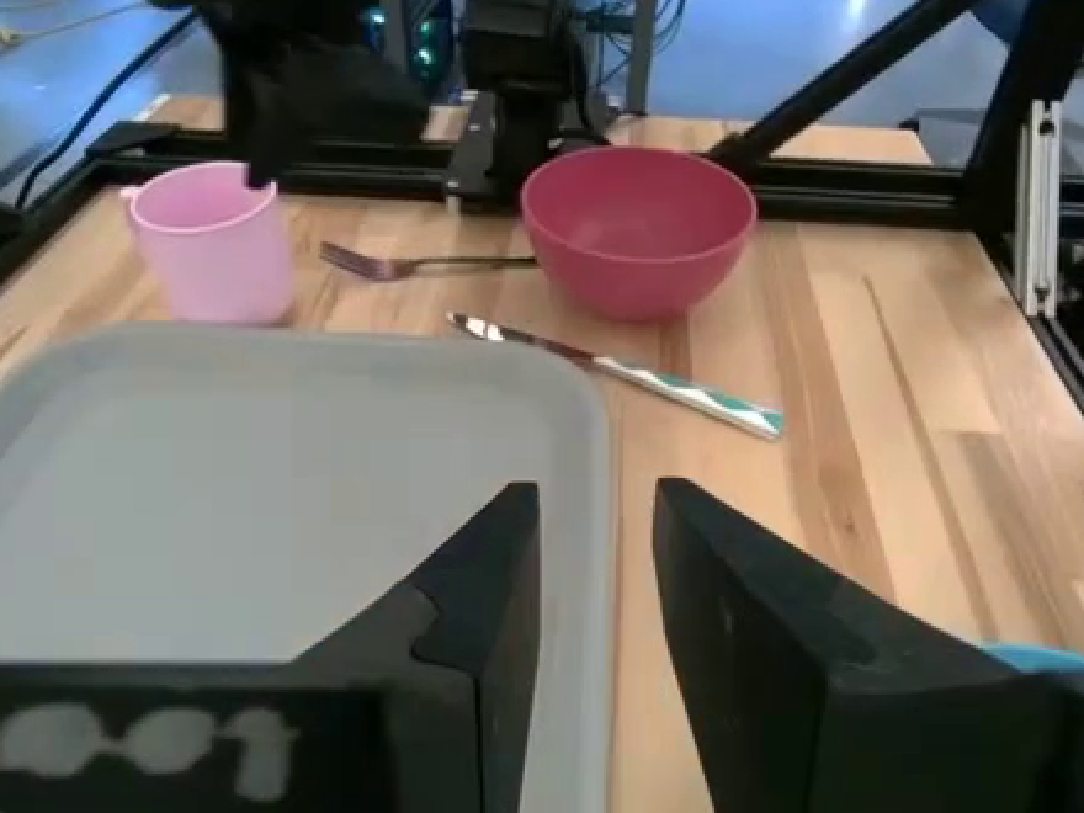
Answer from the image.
[request] A person stands in front of the camera, facing it. Which of their hands, right or left, is nearer to the pale pink cup?
[reply] Right
[request] To centre the pale pink cup in a zoomed-in view, which direction should the view window pan, right or left?
[reply] Left
